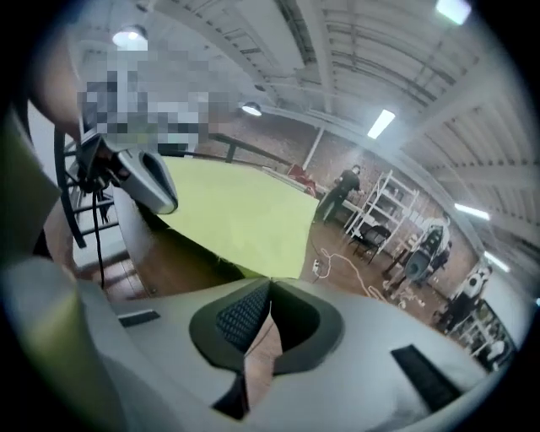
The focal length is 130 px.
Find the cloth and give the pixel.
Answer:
(245, 220)

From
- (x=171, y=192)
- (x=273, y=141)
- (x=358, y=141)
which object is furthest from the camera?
(x=273, y=141)

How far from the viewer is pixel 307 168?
3.929m

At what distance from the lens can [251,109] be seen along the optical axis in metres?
2.777

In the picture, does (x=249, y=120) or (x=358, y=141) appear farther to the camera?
(x=249, y=120)

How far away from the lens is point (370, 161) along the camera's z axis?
3.116 meters

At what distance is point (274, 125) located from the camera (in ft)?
13.476

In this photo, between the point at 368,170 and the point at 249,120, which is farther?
the point at 249,120

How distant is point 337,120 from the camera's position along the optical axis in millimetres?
2677

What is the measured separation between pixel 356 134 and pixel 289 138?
6.968 ft

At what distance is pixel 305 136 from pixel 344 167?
1.646m

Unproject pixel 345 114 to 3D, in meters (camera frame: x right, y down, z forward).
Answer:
(1.762, -2.301, 2.257)

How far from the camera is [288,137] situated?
400.2 centimetres

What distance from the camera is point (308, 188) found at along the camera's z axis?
1721 mm

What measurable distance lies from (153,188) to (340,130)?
4370mm

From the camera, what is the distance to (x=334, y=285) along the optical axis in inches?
61.44

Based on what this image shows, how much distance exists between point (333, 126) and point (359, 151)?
1092 millimetres

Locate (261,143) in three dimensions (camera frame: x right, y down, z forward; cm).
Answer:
(-31.9, -260.0, 442.2)
